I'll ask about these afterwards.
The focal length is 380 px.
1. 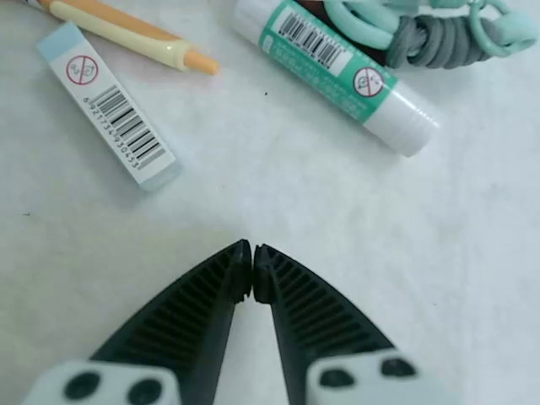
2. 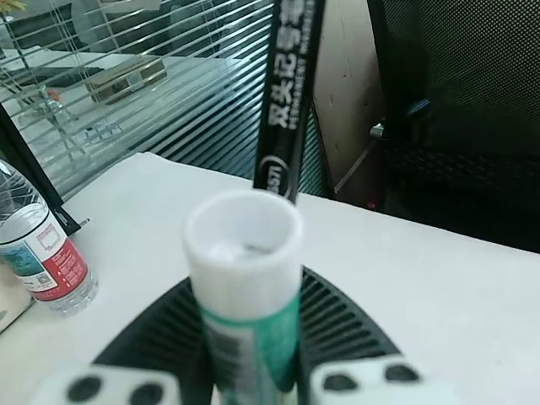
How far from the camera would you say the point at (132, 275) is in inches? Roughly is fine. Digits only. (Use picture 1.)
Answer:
5
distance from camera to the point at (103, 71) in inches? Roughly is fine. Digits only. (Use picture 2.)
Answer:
26
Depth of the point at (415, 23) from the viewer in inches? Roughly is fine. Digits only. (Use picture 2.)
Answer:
23
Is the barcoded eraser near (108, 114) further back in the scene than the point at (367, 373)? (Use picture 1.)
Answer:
Yes
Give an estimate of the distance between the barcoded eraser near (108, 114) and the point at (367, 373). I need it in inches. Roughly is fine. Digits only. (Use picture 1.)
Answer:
5
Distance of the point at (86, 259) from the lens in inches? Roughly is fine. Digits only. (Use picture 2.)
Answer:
20
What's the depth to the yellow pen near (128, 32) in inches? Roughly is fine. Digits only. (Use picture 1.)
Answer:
5
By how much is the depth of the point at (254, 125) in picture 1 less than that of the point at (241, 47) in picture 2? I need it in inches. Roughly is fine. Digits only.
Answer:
28
